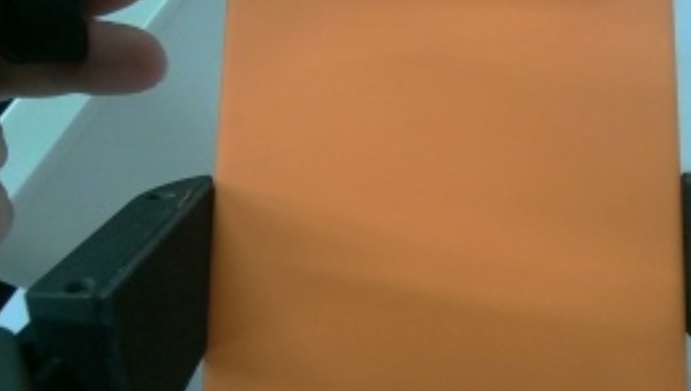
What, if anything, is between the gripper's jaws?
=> A flat-faced orange object is between the jaws.
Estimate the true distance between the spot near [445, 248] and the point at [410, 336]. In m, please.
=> 0.014 m
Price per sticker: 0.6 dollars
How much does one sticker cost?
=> 0.6 dollars
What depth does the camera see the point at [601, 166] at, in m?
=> 0.086 m
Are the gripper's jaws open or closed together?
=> Open, spread wide apart
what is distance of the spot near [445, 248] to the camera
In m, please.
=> 0.087 m
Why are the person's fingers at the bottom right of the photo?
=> The fingers are actually at the upper left of the photo, not the bottom right.
